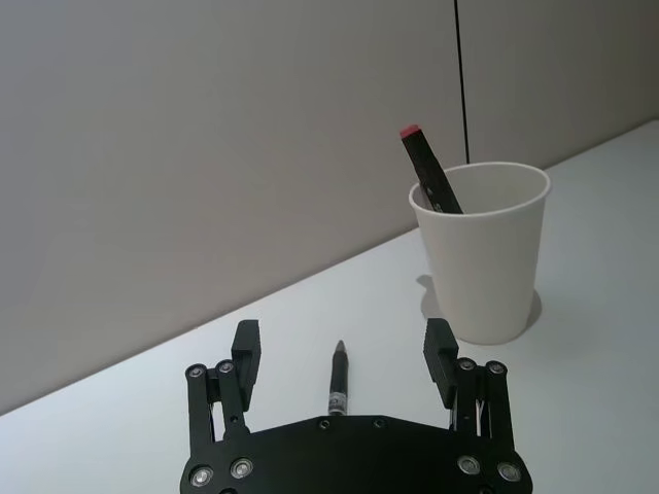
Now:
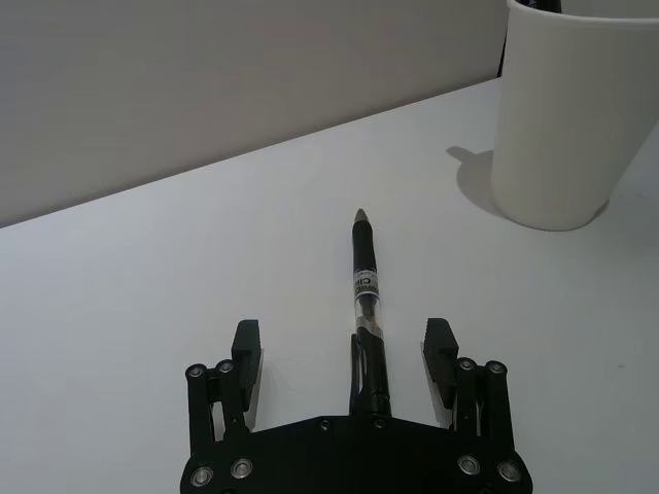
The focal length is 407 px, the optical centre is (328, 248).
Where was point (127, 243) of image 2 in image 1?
[176, 381]
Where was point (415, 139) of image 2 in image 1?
[395, 271]
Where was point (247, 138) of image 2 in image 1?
[266, 285]
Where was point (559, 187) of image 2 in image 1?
[480, 313]
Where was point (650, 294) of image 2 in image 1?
[559, 394]
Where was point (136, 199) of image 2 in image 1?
[185, 344]
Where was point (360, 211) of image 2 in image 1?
[340, 342]
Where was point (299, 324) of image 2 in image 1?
hidden
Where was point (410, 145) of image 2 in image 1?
[390, 277]
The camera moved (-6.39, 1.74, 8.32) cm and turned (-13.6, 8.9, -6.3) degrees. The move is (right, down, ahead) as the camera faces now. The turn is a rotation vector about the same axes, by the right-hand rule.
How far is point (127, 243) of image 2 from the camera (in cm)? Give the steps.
In image 1: (176, 381)
Lens distortion: small
With the camera's turn undone = (176, 381) rotated by (13.6, -8.9, 6.3) degrees = (98, 265)
Parallax in x = 98 - 127 = -29 px
Pixels from centre = 98 - 328 = -230 px
Depth = (focal length × move right - pixels from centre × move ahead) / parallax = (407 × (-6.39) - (-230) × 8.32) / (-29) = (-2600.73 - (-1913.6)) / (-29) = -687.13 / (-29) = 23.7 cm
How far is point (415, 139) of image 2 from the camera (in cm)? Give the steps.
In image 1: (395, 271)
Lens distortion: small
With the camera's turn undone = (395, 271) rotated by (13.6, -8.9, 6.3) degrees = (334, 178)
Parallax in x = 334 - 415 = -81 px
Pixels from centre = 334 - 328 = 6 px
Depth = (focal length × move right - pixels from centre × move ahead) / parallax = (407 × (-6.39) - 6 × 8.32) / (-81) = (-2600.73 - 49.92) / (-81) = -2650.65 / (-81) = 32.7 cm
